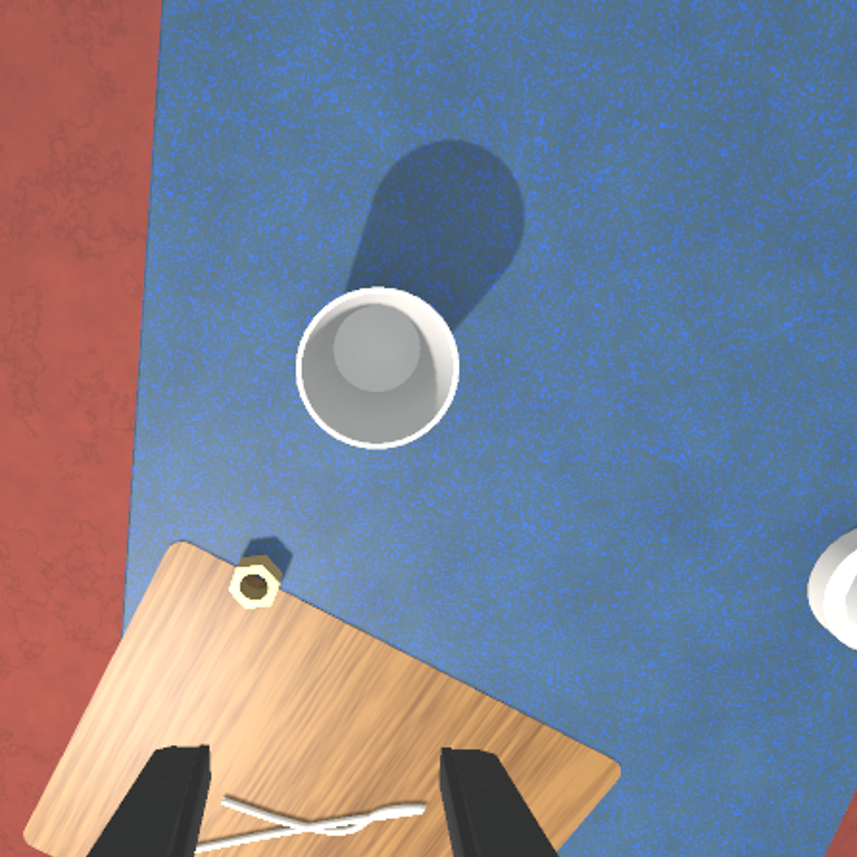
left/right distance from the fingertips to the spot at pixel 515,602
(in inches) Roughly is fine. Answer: Right: 5 inches
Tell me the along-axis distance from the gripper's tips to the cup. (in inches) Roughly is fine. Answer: 15 inches
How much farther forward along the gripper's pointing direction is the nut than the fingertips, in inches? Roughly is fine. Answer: 15 inches
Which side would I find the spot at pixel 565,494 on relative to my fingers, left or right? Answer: Right
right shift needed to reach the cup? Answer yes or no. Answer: Yes
